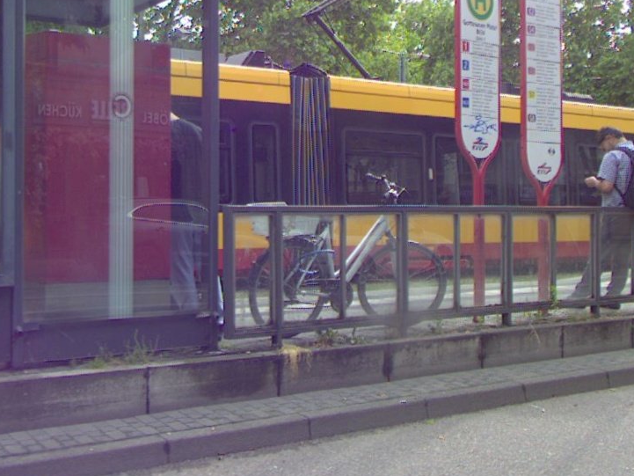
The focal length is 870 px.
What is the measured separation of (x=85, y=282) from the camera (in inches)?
210

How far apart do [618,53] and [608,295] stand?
51.3 m

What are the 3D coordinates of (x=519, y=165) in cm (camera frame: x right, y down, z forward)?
(173, -62, 798)

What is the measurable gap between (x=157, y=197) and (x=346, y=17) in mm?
34635

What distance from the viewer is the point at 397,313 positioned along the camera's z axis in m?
6.82

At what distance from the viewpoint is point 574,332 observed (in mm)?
7910

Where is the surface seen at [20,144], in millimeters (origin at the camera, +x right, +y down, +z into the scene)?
(-1836, -555, 5148)

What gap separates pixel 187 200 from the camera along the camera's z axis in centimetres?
601

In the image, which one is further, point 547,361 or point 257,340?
point 547,361

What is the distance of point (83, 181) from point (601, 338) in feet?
16.4

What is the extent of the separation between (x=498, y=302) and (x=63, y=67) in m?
4.09

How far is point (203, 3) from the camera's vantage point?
5582mm

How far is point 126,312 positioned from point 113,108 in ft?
4.15

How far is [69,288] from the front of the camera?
5.27m

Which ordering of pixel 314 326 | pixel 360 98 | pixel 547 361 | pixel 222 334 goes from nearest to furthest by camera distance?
1. pixel 222 334
2. pixel 314 326
3. pixel 547 361
4. pixel 360 98

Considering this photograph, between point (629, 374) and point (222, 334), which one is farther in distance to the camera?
point (629, 374)

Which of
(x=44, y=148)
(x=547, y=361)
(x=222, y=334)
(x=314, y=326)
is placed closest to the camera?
(x=44, y=148)

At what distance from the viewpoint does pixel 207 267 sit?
18.7 ft

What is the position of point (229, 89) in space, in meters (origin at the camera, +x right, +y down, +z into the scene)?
(-1.29, -2.10, 12.68)

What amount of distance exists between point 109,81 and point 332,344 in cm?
235

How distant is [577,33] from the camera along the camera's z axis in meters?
62.6

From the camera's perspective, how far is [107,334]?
5.30 meters

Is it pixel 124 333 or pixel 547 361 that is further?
pixel 547 361
